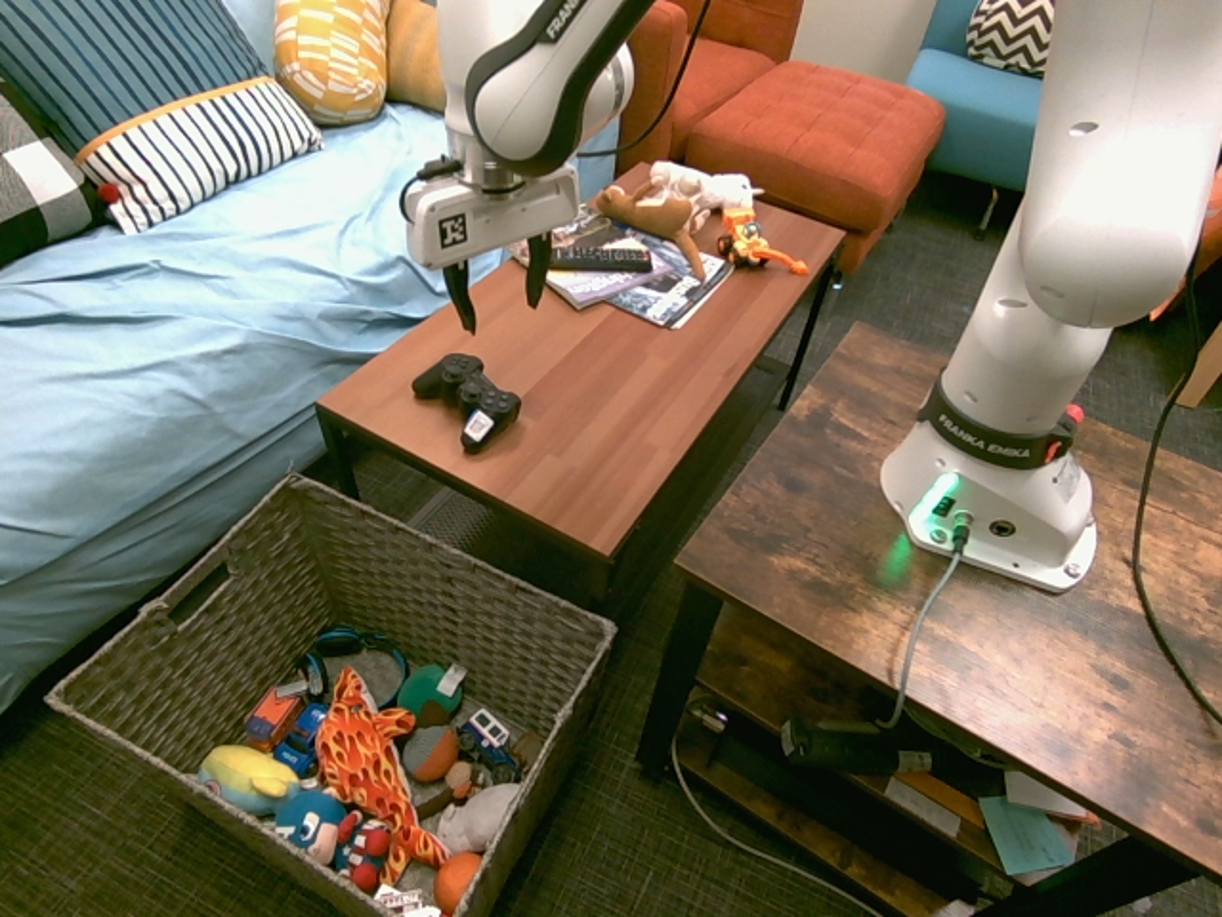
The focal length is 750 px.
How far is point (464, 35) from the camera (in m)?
0.640
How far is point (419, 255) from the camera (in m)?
0.744
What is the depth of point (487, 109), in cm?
58.0
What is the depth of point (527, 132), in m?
0.581
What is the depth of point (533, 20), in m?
0.543
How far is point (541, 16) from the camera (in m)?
0.538
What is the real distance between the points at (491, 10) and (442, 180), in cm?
15.8
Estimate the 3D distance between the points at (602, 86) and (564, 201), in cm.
20.1
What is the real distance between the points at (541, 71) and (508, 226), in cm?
24.3
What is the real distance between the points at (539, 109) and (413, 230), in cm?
22.0
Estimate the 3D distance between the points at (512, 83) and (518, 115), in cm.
2.3
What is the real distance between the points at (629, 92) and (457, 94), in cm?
15.6
